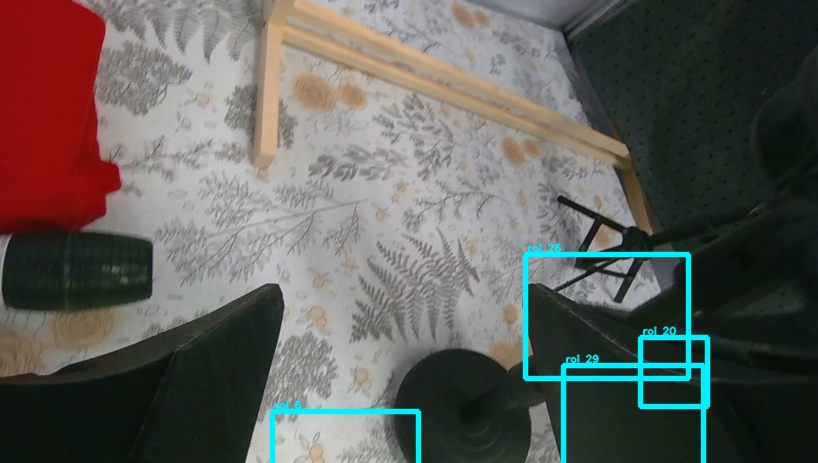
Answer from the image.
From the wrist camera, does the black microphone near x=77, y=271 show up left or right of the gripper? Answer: Left
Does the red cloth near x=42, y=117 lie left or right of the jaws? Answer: Left
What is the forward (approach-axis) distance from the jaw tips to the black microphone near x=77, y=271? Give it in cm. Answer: 3.9 cm
